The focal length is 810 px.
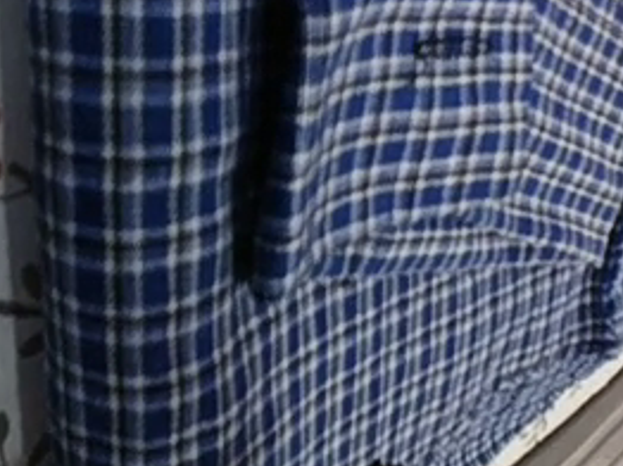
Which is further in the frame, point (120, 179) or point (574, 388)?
point (574, 388)

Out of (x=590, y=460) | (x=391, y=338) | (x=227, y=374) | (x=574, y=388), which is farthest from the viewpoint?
(x=590, y=460)

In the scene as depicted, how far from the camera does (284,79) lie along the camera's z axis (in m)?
0.096

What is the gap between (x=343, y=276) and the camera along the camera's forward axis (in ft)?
0.393

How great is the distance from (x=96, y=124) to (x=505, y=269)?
0.319ft

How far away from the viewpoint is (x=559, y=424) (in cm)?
27.6

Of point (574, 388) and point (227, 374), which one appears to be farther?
point (574, 388)

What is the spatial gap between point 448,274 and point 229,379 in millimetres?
52

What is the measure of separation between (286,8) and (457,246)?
6.0 centimetres

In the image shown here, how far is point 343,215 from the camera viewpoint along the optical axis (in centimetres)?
10.9

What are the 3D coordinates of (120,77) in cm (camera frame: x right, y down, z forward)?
(-1.9, -1.5, 7.8)

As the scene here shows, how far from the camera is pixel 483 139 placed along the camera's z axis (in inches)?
4.87

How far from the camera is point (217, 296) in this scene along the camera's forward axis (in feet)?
0.313

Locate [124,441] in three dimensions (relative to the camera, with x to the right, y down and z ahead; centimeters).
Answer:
(-2.2, 2.6, 9.6)

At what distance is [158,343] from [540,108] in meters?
0.082

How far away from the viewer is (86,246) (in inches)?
3.34

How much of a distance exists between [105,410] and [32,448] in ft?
0.067

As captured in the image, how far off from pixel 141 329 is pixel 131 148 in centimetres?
2.1

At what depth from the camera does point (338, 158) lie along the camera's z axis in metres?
0.102

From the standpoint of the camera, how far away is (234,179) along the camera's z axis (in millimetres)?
91

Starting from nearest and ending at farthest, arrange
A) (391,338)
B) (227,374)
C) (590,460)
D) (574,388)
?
1. (227,374)
2. (391,338)
3. (574,388)
4. (590,460)

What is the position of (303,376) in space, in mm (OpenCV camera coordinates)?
(-1, 21, 120)

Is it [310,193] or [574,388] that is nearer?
[310,193]
